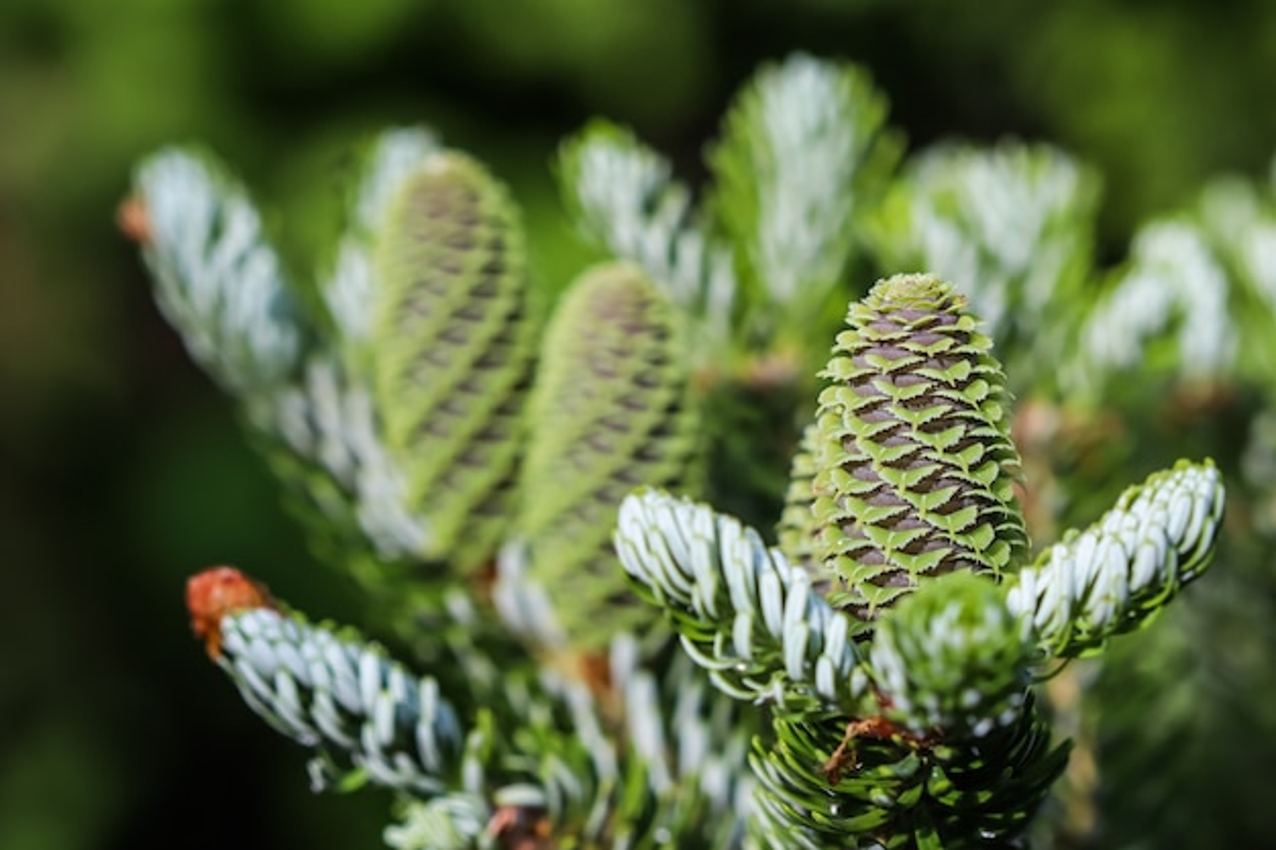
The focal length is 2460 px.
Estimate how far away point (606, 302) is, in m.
0.33
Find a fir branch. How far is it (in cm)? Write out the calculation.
Location: (800, 174)
Endpoints: (779, 304), (818, 60)
Size in pixels = sqrt((818 - 779)^2 + (304 - 60)^2) = 247 px
Actual size: about 4.0 cm
Distance = focal length * actual size / size in pixels = 2460 * 4.0 / 247 = 39.8 cm
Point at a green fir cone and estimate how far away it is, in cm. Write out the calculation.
Location: (451, 351)
Endpoints: (447, 151), (459, 563)
Size in pixels = sqrt((459 - 447)^2 + (563 - 151)^2) = 412 px
Actual size: about 5.9 cm
Distance = focal length * actual size / size in pixels = 2460 * 5.9 / 412 = 35.2 cm
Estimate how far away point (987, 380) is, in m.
0.28
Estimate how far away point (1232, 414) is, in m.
0.40
